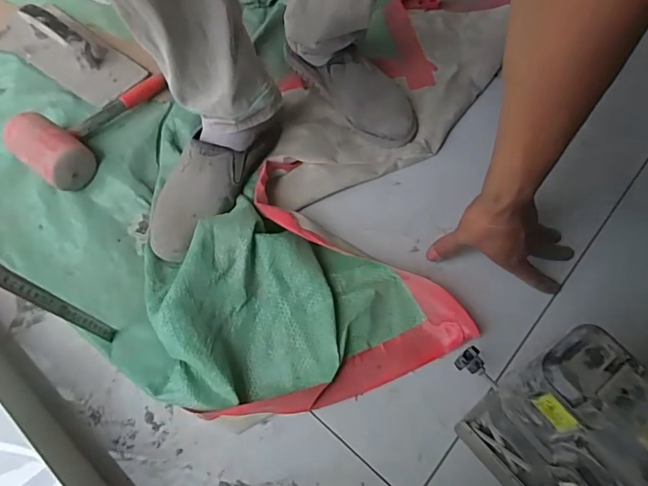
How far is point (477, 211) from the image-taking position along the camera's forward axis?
476 mm

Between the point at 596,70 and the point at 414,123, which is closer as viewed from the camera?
the point at 596,70

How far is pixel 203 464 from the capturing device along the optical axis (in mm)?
493

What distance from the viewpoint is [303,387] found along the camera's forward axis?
51.7cm

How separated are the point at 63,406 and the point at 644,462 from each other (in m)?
0.553

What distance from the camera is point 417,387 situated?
1.740 feet

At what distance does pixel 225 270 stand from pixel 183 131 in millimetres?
275

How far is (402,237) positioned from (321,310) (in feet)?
0.551

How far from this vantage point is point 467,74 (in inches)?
29.11

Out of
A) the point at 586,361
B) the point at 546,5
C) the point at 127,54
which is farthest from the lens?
the point at 127,54

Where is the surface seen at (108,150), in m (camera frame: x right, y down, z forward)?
(-0.320, -0.136, 0.668)

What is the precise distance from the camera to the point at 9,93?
74.6cm

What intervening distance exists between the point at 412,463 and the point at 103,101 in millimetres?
706

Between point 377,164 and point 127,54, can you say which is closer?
point 377,164

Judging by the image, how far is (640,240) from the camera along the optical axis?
1.043 m

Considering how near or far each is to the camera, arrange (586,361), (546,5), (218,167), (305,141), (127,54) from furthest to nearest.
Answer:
(127,54) > (305,141) > (218,167) > (586,361) > (546,5)

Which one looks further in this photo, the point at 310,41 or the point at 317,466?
the point at 310,41

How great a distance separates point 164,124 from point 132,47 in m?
0.196

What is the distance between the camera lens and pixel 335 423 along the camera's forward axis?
20.24 inches

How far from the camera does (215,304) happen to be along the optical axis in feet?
1.708

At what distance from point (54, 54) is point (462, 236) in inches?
29.25

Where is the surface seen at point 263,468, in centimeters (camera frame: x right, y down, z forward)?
(-6.6, 24.5, 49.2)

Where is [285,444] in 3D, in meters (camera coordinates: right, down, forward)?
(-0.043, 0.225, 0.503)
